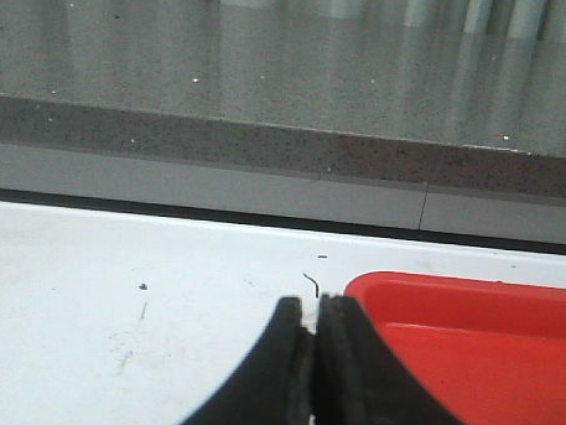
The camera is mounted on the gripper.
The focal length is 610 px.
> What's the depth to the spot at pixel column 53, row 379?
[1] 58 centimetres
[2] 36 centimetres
2
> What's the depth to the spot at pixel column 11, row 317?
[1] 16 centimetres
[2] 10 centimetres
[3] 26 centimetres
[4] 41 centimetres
4
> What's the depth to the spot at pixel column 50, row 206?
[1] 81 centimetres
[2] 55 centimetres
2
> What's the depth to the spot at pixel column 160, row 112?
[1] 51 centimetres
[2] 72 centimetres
1
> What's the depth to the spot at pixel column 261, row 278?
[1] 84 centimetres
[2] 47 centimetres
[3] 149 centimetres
2
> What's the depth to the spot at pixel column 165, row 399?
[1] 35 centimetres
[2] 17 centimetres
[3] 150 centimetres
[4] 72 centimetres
1
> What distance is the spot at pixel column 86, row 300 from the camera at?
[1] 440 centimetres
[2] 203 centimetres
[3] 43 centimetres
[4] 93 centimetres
3
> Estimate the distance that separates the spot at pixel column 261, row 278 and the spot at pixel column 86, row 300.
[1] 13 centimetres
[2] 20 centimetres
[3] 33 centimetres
1
